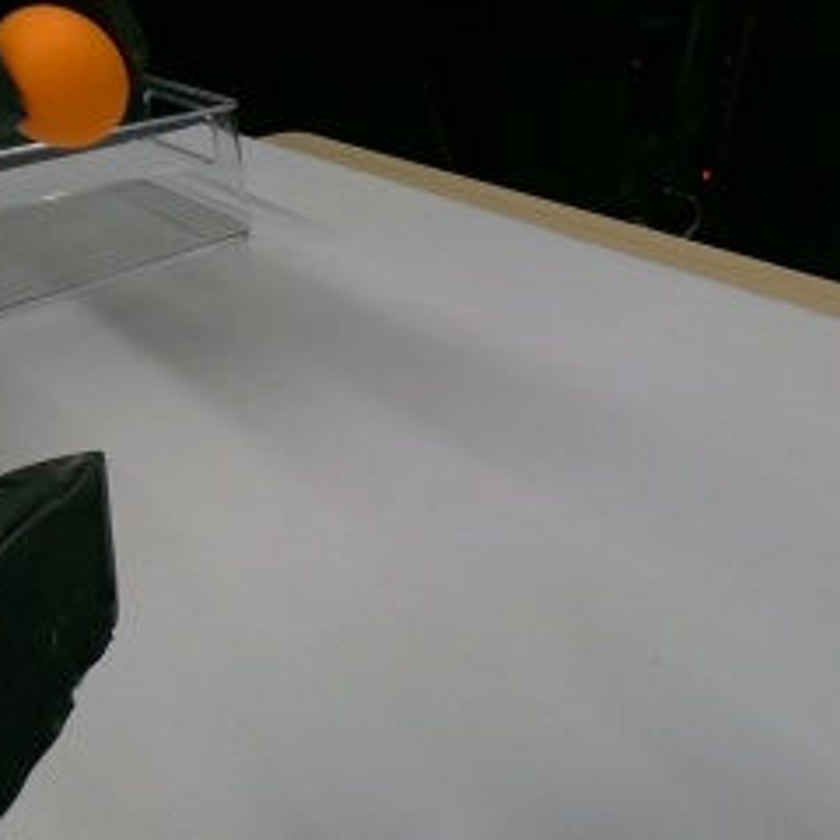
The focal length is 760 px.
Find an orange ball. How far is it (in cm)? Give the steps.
Pixel: (57, 47)
Opposite edges: (18, 87), (121, 56)
Size in the image = √((121 - 18)² + (87 - 56)²) = 108 px
True size ≈ 3.2 cm
Distance = focal length × true size / size in the image = 760 × 3.2 / 108 = 22.5 cm
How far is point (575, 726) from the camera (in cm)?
19.1
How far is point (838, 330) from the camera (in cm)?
35.6
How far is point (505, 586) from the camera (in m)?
0.229
